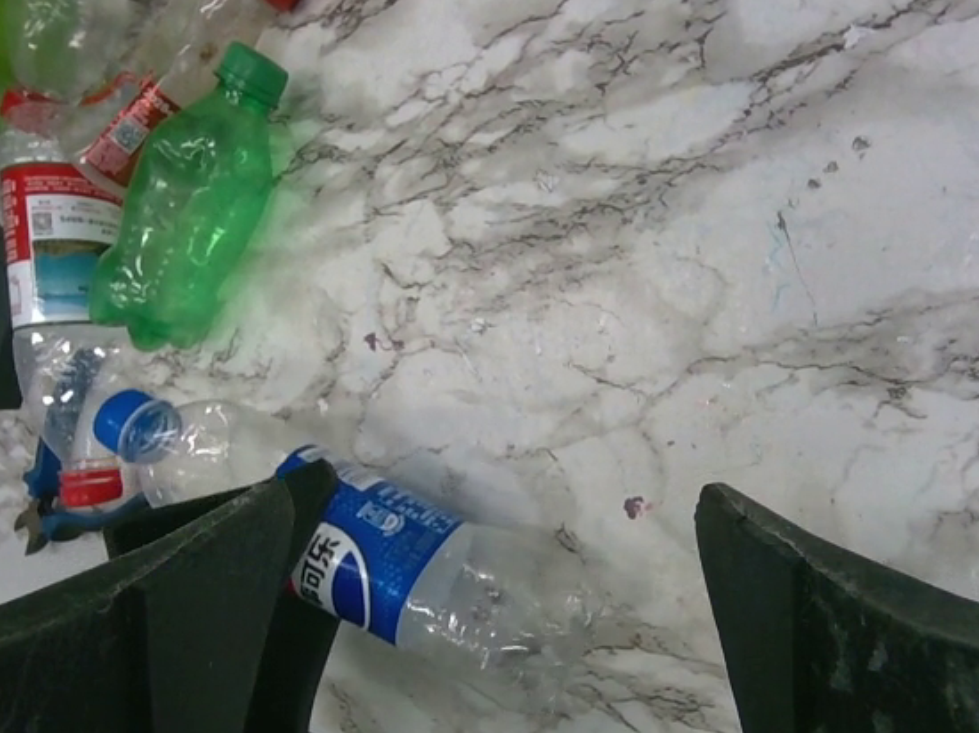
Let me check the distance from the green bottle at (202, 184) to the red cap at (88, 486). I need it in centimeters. 19.4 centimeters
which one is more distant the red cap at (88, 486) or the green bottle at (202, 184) the red cap
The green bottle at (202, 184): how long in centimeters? 15.9 centimeters
